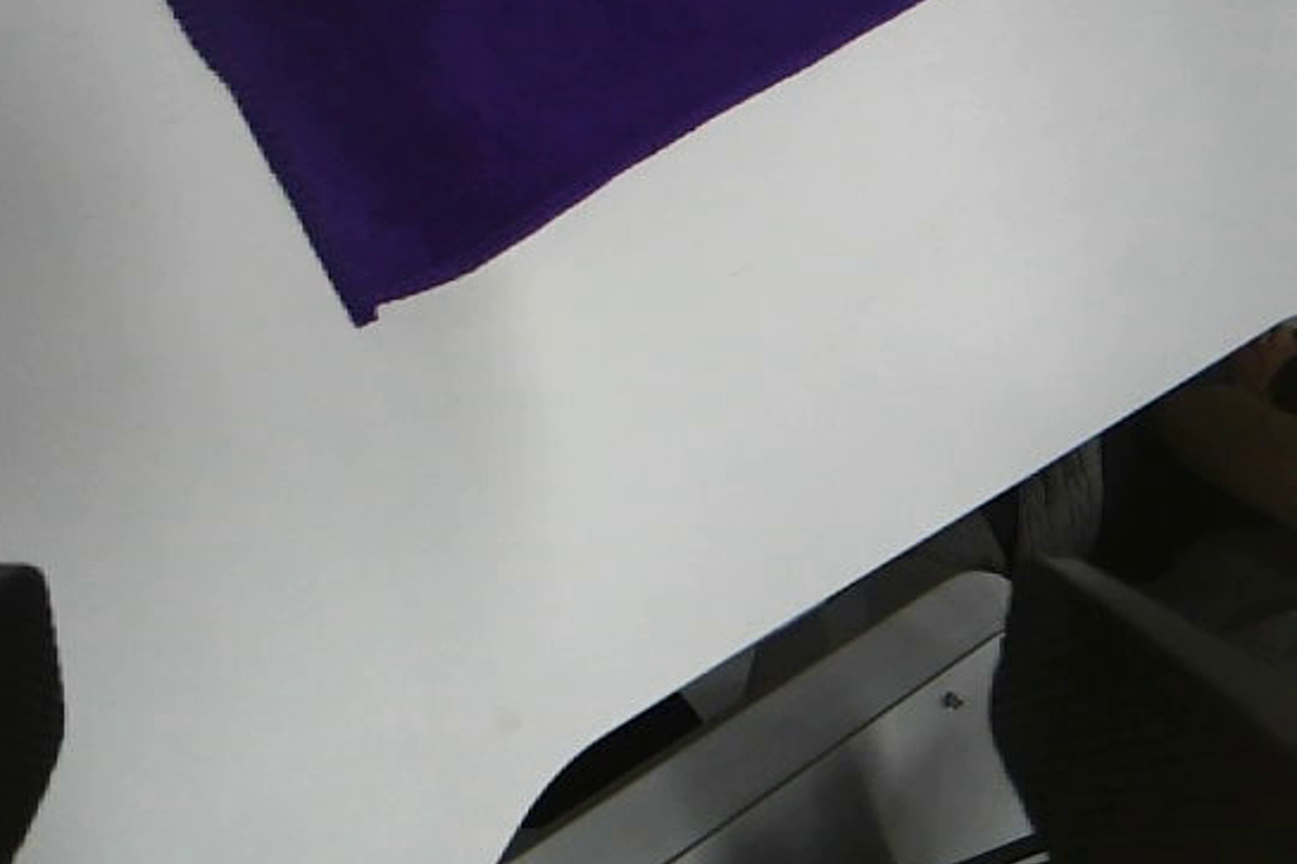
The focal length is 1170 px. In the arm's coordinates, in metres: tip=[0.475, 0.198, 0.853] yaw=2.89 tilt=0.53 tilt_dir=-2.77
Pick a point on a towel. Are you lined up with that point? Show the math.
Towel: pixel (458, 20)
Going straight down, the gripper lands at: (259, 464)
Offset right in the picture ~ 0.041 m
Offset up in the picture ~ 0.088 m
Picture right, in the arm's axes = (cos(yaw), sin(yaw)) = (cos(2.89), sin(2.89)) = (-0.969, 0.249)
Picture up, in the arm's axes = (-sin(yaw), cos(yaw)) = (-0.249, -0.969)
Move = offset right * picture right + offset up * picture up = 0.041 * (-0.969, 0.249) + 0.088 * (-0.249, -0.969) = (-0.062, -0.075) m
Goal = tip + move = (0.475, 0.198) + (-0.062, -0.075) = (0.413, 0.123) m
Length of the move = sqrt((-0.062)**2 + (-0.075)**2) = 0.097 m
Lined up (within 0.02 m)? 0.097 >= 0.02, so no
